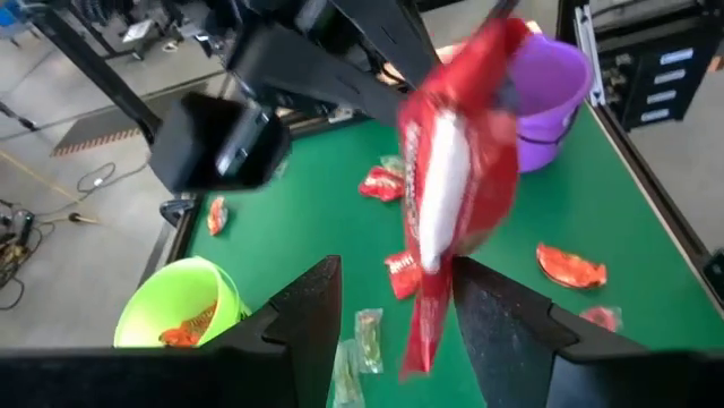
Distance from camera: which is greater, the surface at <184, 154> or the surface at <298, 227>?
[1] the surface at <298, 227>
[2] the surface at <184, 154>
1
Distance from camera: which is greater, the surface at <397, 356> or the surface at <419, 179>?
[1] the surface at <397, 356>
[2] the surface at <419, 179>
1
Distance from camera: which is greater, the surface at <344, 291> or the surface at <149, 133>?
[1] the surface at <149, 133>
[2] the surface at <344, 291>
1
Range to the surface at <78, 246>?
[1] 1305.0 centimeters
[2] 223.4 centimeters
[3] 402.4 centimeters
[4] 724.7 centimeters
2
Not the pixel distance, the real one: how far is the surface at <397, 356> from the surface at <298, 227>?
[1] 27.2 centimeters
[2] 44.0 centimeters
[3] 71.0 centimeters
1
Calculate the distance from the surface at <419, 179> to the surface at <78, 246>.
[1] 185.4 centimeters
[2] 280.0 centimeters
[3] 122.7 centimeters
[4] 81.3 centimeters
2
